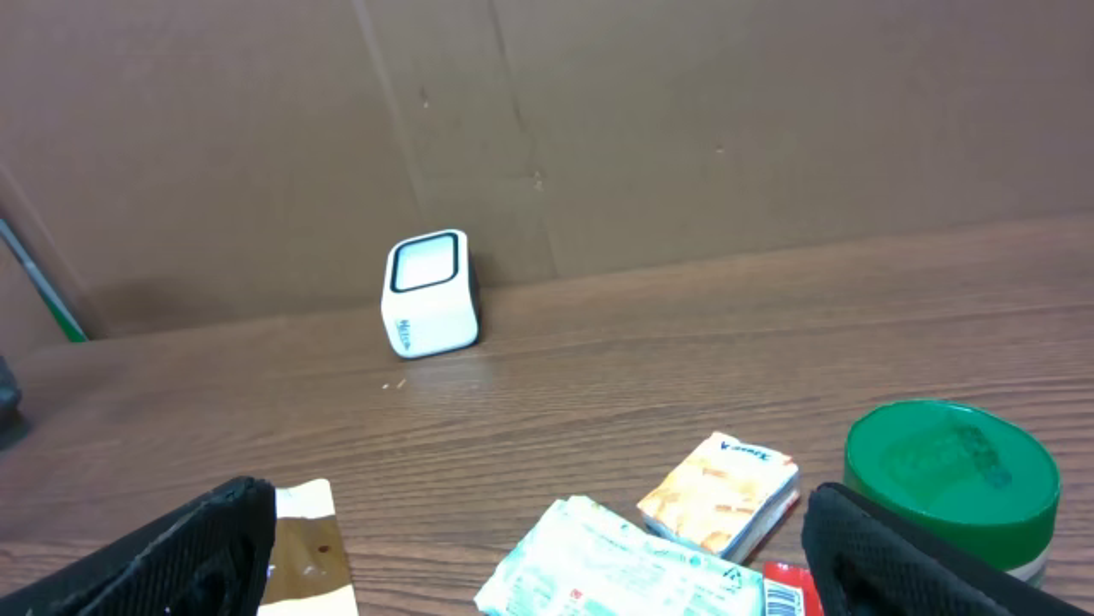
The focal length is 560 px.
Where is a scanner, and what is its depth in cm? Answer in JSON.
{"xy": [429, 293], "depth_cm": 54.0}
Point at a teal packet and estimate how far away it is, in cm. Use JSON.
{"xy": [624, 567], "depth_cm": 26.2}
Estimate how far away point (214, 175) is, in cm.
70.3
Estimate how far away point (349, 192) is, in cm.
66.9
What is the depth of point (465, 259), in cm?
56.6
